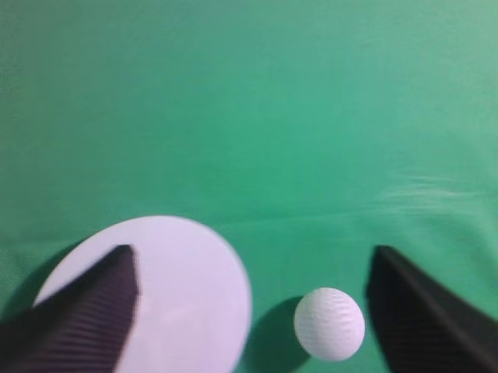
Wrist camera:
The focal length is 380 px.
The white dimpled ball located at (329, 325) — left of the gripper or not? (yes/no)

No.

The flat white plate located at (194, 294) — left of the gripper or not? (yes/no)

Yes.

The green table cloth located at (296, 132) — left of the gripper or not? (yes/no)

No.

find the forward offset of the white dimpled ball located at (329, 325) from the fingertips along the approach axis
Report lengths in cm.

About 6.3 cm.

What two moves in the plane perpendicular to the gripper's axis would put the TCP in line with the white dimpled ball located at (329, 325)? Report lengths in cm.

Right: 4.1 cm, down: 7.7 cm.

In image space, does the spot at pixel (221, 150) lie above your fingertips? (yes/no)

Yes.

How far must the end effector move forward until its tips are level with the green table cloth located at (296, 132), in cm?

About 12.6 cm.

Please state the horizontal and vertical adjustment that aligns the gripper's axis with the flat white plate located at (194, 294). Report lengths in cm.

Left: 3.3 cm, down: 6.7 cm.

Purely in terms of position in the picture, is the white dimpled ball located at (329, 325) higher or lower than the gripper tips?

Lower.

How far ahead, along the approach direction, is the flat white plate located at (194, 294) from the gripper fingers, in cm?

About 7.4 cm.

